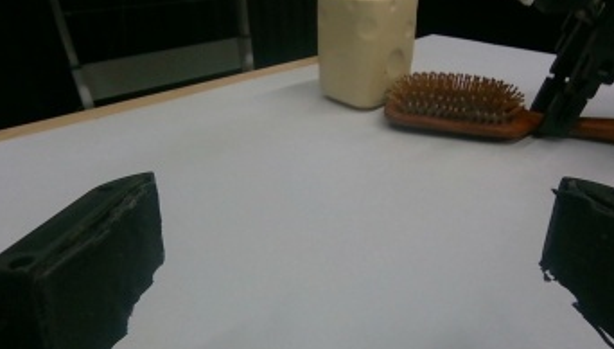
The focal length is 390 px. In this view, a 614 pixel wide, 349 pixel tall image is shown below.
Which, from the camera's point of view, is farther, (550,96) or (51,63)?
(51,63)

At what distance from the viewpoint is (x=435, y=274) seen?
8.24 inches

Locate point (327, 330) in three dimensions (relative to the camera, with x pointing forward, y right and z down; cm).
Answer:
(18.2, 1.0, 7.3)

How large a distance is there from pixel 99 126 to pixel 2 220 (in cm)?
16.0

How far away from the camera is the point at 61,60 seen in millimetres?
1532

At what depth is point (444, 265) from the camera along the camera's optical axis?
214mm

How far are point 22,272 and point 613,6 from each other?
0.354 meters

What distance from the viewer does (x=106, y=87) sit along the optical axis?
1.674 meters

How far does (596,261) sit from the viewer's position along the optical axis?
7.6cm

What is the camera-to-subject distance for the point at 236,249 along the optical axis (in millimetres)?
233

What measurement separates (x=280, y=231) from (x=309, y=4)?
7.728 ft

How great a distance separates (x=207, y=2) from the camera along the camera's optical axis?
1.901 meters

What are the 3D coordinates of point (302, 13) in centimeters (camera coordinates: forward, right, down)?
(235.0, -2.6, -97.0)

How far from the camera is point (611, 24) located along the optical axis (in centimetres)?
26.7

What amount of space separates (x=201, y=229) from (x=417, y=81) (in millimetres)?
240

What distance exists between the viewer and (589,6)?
282 millimetres

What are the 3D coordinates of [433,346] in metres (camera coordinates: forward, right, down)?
(0.172, 0.057, 0.077)

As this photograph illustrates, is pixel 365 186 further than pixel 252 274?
Yes

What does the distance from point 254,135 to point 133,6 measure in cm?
159.9

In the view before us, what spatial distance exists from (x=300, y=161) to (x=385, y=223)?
4.09 inches

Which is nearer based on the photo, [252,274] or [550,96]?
[252,274]

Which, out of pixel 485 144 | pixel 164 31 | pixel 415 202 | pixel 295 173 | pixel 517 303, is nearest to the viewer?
pixel 517 303

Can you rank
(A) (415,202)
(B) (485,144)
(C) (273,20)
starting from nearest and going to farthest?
1. (A) (415,202)
2. (B) (485,144)
3. (C) (273,20)
